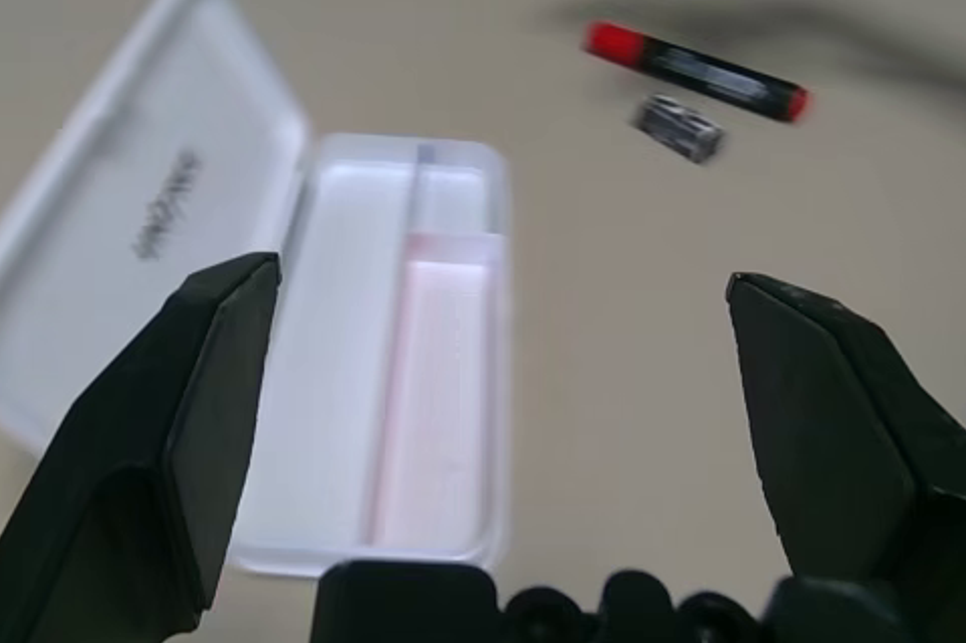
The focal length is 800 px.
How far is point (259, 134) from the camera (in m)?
0.325
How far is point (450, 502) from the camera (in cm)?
24.3
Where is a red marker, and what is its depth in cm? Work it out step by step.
Position in the image: (725, 81)
Edges: (589, 36), (805, 108)
Apparent size = √((805 - 589)² + (108 - 36)²) = 228 px
True size ≈ 12.2 cm
Distance = focal length × true size / apparent size = 800 × 12.2 / 228 = 42.8 cm
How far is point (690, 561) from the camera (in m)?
0.234
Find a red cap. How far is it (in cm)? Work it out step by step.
Position in the image: (608, 41)
Edges: (587, 34), (640, 52)
Apparent size = √((640 - 587)² + (52 - 34)²) = 56 px
True size ≈ 3.3 cm
Distance = focal length × true size / apparent size = 800 × 3.3 / 56 = 47.1 cm
